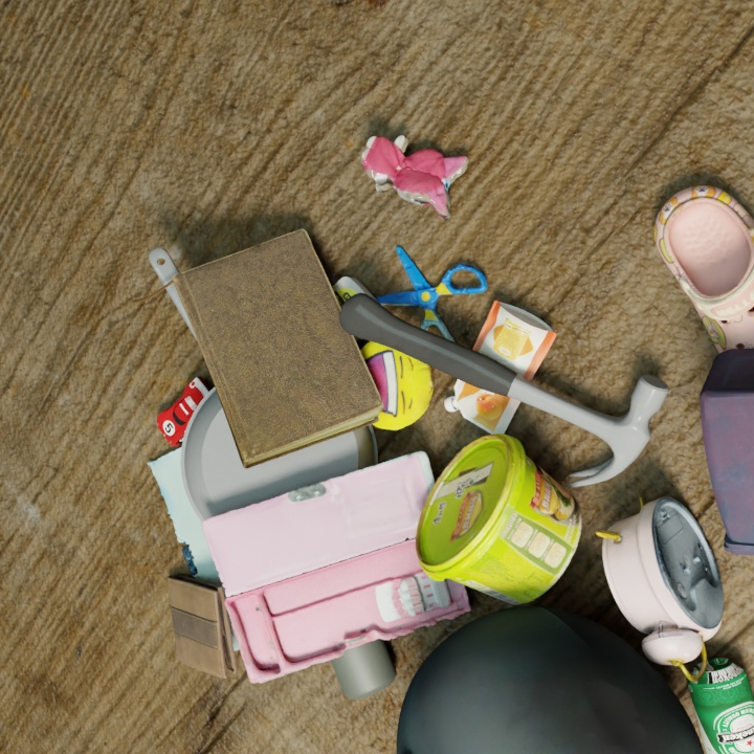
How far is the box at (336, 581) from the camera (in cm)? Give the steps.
Edges: (209, 551), (433, 477)
Physical size ≈ 23.2 cm
Size in the image = √((433 − 209)² + (551 − 477)²) = 236 px
Focal length ≈ 960 px
Depth = focal length × physical size ÷ size in the image = 960 × 23.2 ÷ 236 = 94.4 cm
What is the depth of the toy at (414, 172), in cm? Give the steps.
Edges: (367, 140), (461, 175)
Physical size ≈ 9.8 cm
Size in the image = √((461 − 367)² + (175 − 140)²) = 100 px
Depth = focal length × physical size ÷ size in the image = 960 × 9.8 ÷ 100 = 94.1 cm
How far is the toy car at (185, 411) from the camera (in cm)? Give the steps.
Edges: (200, 377), (165, 439)
Physical size ≈ 8.0 cm
Size in the image = √((200 − 165)² + (439 − 377)²) = 71 px
Depth = focal length × physical size ÷ size in the image = 960 × 8.0 ÷ 71 = 108.2 cm
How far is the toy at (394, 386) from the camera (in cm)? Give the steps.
Edges: (391, 348), (392, 431)
Physical size ≈ 8.3 cm
Size in the image = √((392 − 391)² + (431 − 348)²) = 83 px
Depth = focal length × physical size ÷ size in the image = 960 × 8.3 ÷ 83 = 96.0 cm
